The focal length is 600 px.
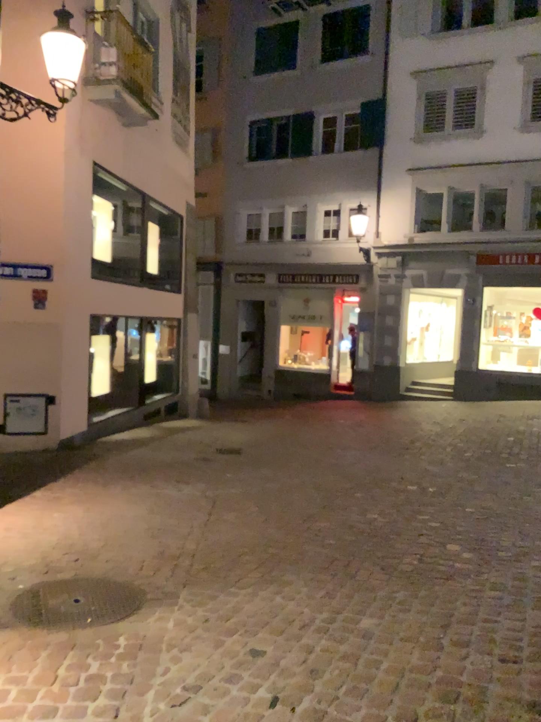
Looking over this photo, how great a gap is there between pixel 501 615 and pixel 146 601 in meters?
1.78

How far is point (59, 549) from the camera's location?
3.96 metres

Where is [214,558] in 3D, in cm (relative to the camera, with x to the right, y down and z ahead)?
(-35, 131, 385)

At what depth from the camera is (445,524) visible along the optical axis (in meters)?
4.29

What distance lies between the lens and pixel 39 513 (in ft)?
15.6

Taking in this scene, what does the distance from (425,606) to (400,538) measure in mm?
1106

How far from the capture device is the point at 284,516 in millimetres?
4789

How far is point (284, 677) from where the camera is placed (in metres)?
2.41

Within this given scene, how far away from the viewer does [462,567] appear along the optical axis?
3.46 meters

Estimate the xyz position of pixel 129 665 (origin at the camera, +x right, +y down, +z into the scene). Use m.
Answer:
(-0.59, 1.32, 2.54)

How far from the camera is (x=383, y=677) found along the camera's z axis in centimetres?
236

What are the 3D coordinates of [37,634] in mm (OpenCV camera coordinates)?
(-1077, 1301, 2789)

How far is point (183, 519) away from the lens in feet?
15.6

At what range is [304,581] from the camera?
3396mm
